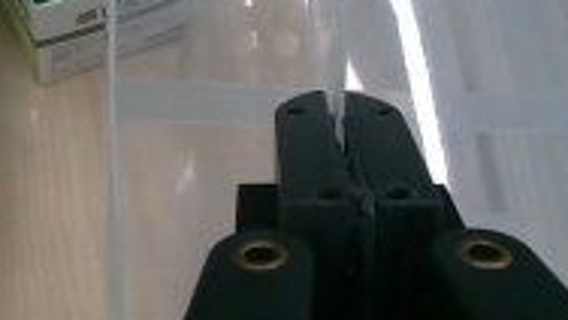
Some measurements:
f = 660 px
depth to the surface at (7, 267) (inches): 10.5
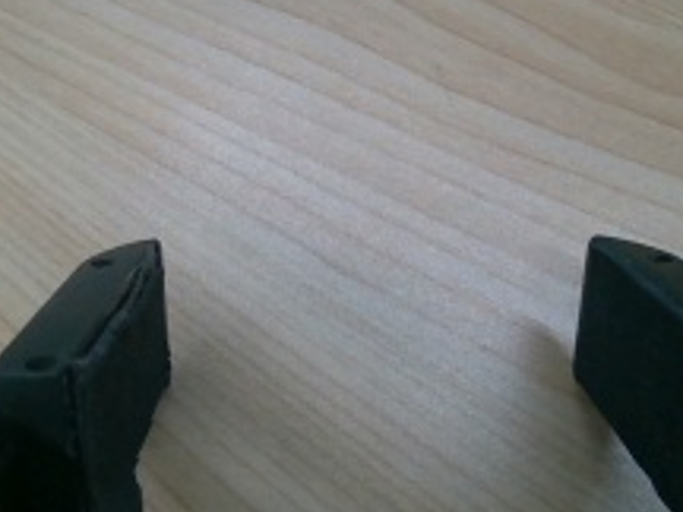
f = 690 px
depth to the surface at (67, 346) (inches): 2.6
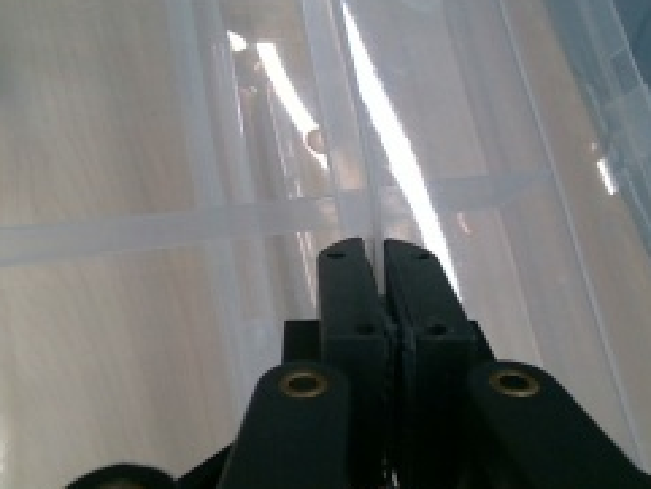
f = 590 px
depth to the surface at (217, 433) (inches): 9.9
